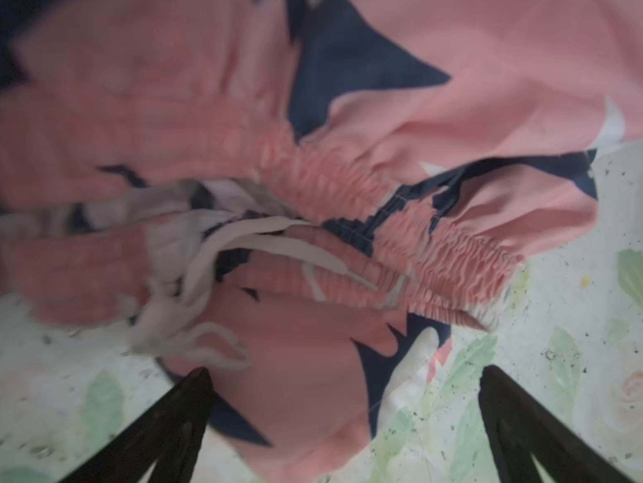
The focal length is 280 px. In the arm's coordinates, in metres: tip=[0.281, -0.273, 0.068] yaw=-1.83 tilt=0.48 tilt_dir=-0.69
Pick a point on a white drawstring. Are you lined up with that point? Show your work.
White drawstring: at (158, 334)
Where the gripper would land: (337, 366)
Gap right in the image: about -0.060 m
Gap up in the image: about 0.018 m
Image right, in the arm's axes = (cos(yaw), sin(yaw)) = (cos(-1.83), sin(-1.83)) = (-0.256, -0.967)
Image up, in the arm's axes = (-sin(yaw), cos(yaw)) = (0.967, -0.256)
Move = gap right * image right + gap up * image up = -0.060 * (-0.256, -0.967) + 0.018 * (0.967, -0.256) = (0.033, 0.053) m
New position = tip + move = (0.281, -0.273) + (0.033, 0.053) = (0.314, -0.220) m
Length of the move = sqrt(0.033^2 + 0.053^2) = 0.062 m
Lined up (within 0.02 m)? 0.062 >= 0.02, so no
